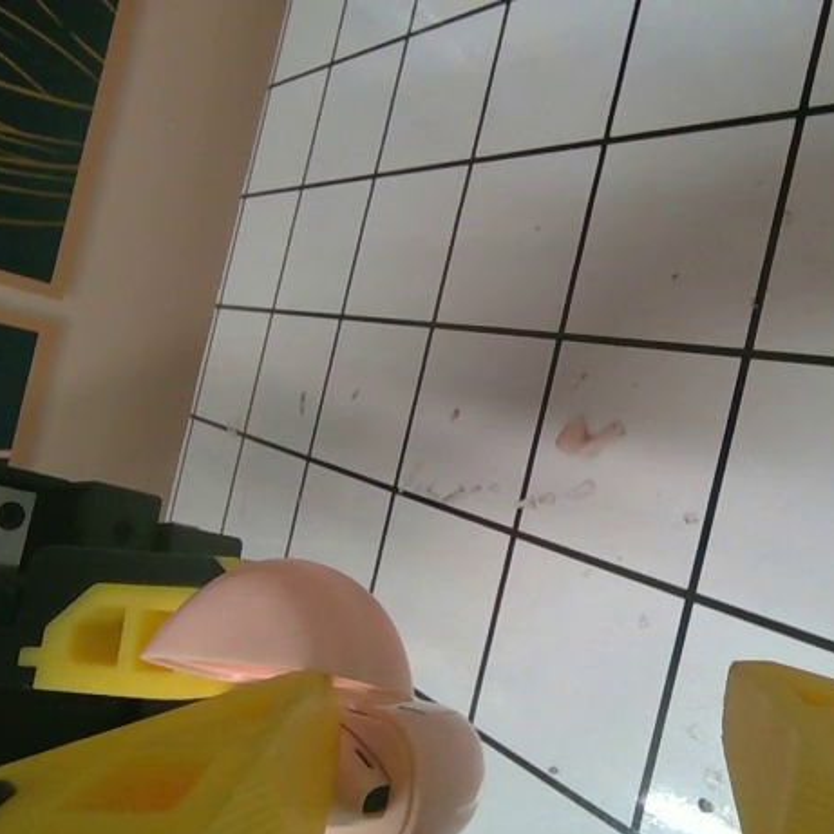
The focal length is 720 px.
How far should the fingers shift up or down, in the wrist frame, to be in line with the case located at 409,773? In inches, please.
=> 0.4 in down.
lateral delta fingertips to the case located at 409,773
In inches, please.
=> 0.6 in to the left.
From the camera, how far is the case located at 409,773? In inches, please.
=> 3.8 in.
